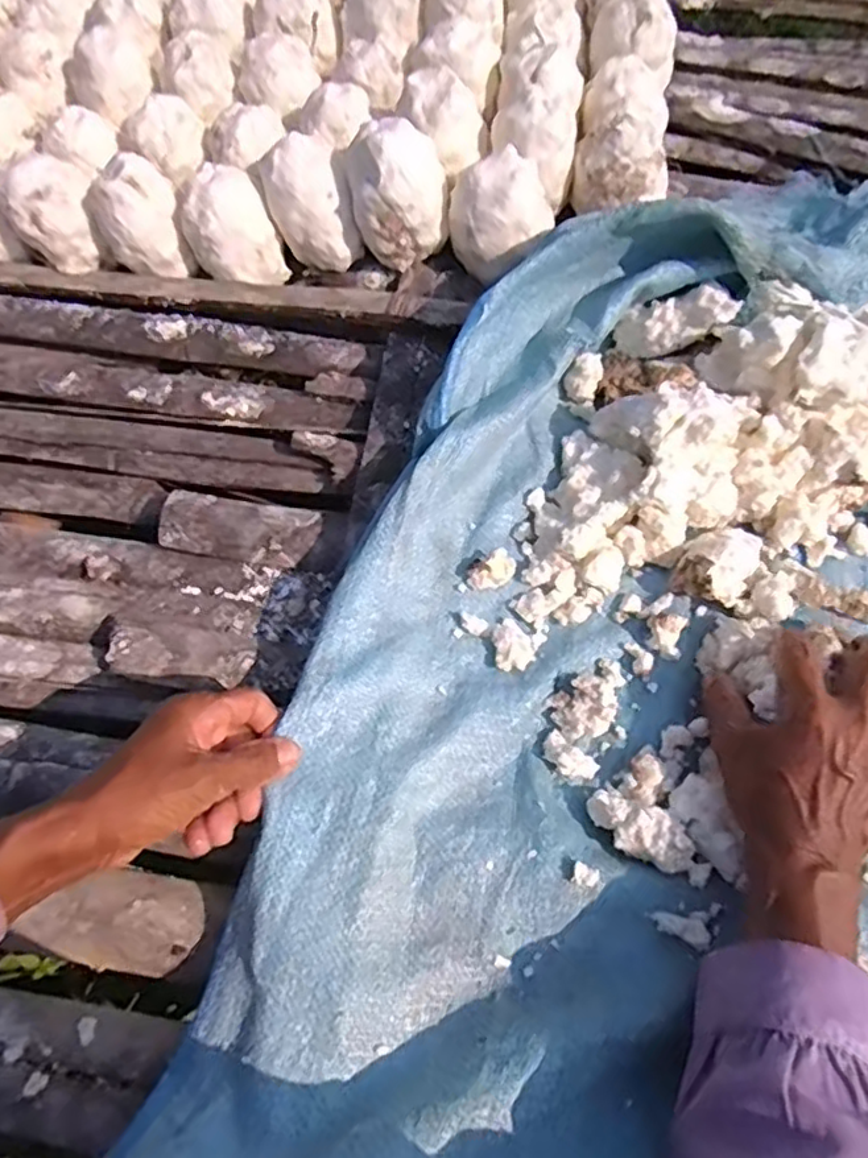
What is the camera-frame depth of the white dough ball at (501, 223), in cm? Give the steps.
Edge pixels: (451, 248), (539, 177)
Physical span across the line of sight: about 9.5 cm
Apparent span = sqrt((539 - 451)^2 + (248 - 177)^2) = 113 px
Focal length: about 740 px
Distance = focal length * physical span / apparent span = 740 * 9.5 / 113 = 62.2 cm
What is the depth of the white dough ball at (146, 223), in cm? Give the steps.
Edge pixels: (121, 152), (154, 276)
Physical span across the line of sight: about 11.4 cm
Apparent span = sqrt((154 - 121)^2 + (276 - 152)^2) = 128 px
Distance = focal length * physical span / apparent span = 740 * 11.4 / 128 = 65.9 cm
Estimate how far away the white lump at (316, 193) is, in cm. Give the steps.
Edge pixels: (291, 131), (342, 273)
Physical span across the line of sight: about 13.1 cm
Apparent span = sqrt((342 - 291)^2 + (273 - 131)^2) = 151 px
Distance = focal length * physical span / apparent span = 740 * 13.1 / 151 = 64.2 cm
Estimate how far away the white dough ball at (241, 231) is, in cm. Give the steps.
Edge pixels: (205, 163), (261, 285)
Physical span across the line of sight: about 11.9 cm
Apparent span = sqrt((261 - 205)^2 + (285 - 163)^2) = 134 px
Distance = focal length * physical span / apparent span = 740 * 11.9 / 134 = 65.7 cm
